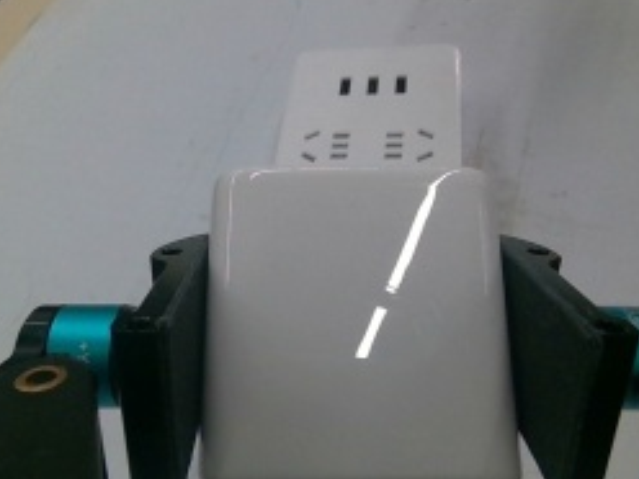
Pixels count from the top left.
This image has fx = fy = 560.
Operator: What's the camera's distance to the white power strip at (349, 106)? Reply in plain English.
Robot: 27.8 cm, roughly.
